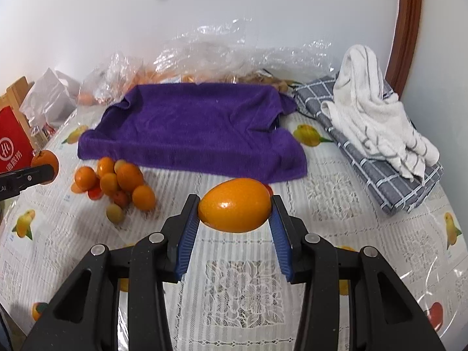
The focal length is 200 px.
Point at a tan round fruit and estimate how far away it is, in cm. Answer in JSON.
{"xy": [115, 213], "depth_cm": 21.1}
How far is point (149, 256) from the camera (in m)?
0.062
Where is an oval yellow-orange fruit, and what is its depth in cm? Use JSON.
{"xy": [236, 206], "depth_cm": 9.9}
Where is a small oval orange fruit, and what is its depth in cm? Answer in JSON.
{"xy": [144, 198], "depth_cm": 22.5}
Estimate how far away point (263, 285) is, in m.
0.169
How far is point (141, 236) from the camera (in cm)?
20.8
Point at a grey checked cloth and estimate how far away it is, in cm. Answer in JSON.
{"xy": [395, 192], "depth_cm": 20.9}
